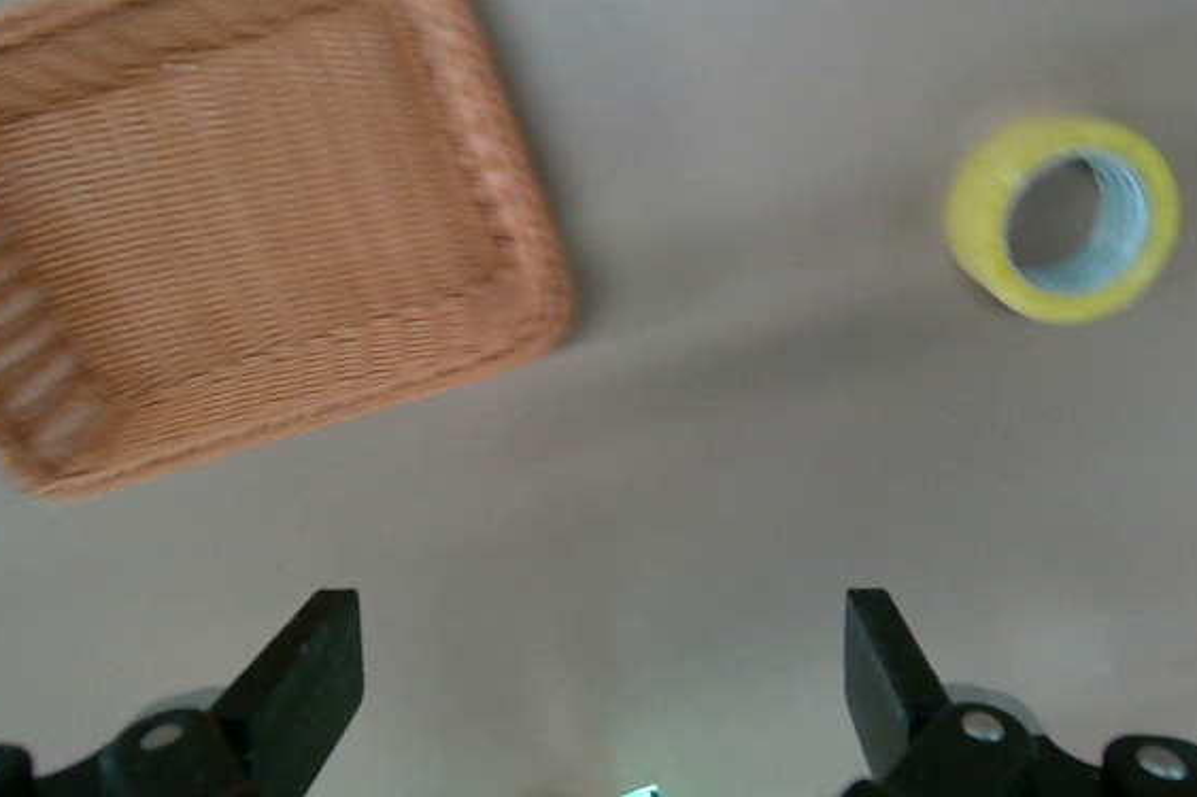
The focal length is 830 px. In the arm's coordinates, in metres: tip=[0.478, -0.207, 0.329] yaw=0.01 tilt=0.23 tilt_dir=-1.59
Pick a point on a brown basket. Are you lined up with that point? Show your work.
Brown basket: pixel (260, 222)
Going straight down, the gripper lands at: (641, 224)
Gap right in the picture ≈ -0.224 m
Gap up in the picture ≈ 0.008 m
Picture right, in the arm's axes = (cos(yaw), sin(yaw)) = (cos(0.01), sin(0.01)) = (1.000, 0.010)
Picture up, in the arm's axes = (-sin(yaw), cos(yaw)) = (-0.010, 1.000)
Move = gap right × picture right + gap up × picture up = -0.224 × (1.000, 0.010) + 0.008 × (-0.010, 1.000) = (-0.224, 0.006) m
Target = tip + move = (0.478, -0.207) + (-0.224, 0.006) = (0.254, -0.201) m
Distance to move = √((-0.224)² + 0.006²) = 0.224 m
Lined up (within 0.02 m)? 0.224 ≥ 0.02, so no
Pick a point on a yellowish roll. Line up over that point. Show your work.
Yellowish roll: pixel (1098, 281)
Going straight down, the gripper lands at: (641, 224)
Gap right in the picture ≈ 0.258 m
Gap up in the picture ≈ -0.031 m
Picture right, in the arm's axes = (cos(yaw), sin(yaw)) = (cos(0.01), sin(0.01)) = (1.000, 0.010)
Picture up, in the arm's axes = (-sin(yaw), cos(yaw)) = (-0.010, 1.000)
Move = gap right × picture right + gap up × picture up = 0.258 × (1.000, 0.010) + (-0.031) × (-0.010, 1.000) = (0.258, -0.028) m
Target = tip + move = (0.478, -0.207) + (0.258, -0.028) = (0.736, -0.235) m
Distance to move = √(0.258² + (-0.028)²) = 0.260 m
Lined up before the move (within 0.02 m)? 0.260 ≥ 0.02, so no
